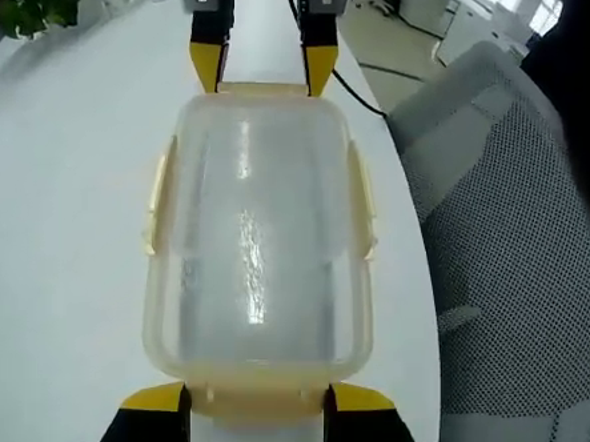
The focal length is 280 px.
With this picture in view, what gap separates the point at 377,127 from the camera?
1.043 feet

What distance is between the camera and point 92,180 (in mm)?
221

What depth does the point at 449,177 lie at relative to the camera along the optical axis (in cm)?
27.6

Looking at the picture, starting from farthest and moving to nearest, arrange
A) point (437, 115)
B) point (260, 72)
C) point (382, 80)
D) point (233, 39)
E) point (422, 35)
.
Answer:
1. point (422, 35)
2. point (382, 80)
3. point (233, 39)
4. point (260, 72)
5. point (437, 115)

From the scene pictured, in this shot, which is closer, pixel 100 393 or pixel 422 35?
pixel 100 393

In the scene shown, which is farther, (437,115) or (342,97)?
(342,97)

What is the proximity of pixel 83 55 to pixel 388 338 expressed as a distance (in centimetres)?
61.1

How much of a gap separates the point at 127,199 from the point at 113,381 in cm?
15.4

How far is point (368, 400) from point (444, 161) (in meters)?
0.277

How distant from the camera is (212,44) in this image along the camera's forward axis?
0.151m

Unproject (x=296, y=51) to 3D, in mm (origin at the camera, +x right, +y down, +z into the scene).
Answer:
(7, -259, 374)

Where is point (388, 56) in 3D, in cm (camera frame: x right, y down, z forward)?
(84.9, -148.3, 211.8)

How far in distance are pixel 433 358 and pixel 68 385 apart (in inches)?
11.80

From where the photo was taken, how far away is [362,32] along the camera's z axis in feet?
7.546

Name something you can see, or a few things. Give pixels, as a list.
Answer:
- yellow side latches [156, 205]
- grey mesh office chair [517, 265]
- clear plastic container [257, 238]
- white table [24, 265]

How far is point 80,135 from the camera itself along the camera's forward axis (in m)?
0.245

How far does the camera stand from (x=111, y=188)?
22.0 cm

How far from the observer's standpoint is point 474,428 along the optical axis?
16.2cm
